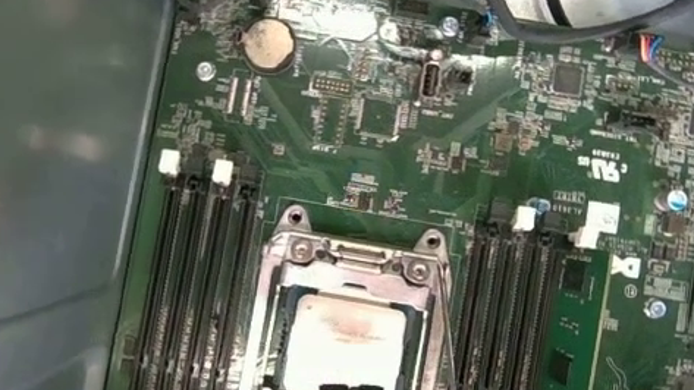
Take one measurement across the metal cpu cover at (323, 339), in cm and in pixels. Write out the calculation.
Actual size: about 7.5 cm
Opposite edges: (251, 327), (441, 359)
Apparent size = sqrt((441 - 251)^2 + (359 - 327)^2) = 193 px
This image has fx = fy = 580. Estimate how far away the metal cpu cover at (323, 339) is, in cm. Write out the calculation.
Distance from the camera = focal length * actual size / apparent size = 580 * 7.5 / 193 = 22.5 cm
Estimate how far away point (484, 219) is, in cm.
23.1
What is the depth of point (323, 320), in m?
0.22
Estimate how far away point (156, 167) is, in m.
0.23
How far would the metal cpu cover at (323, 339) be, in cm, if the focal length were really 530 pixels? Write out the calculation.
Distance from the camera = focal length * actual size / apparent size = 530 * 7.5 / 193 = 20.6 cm
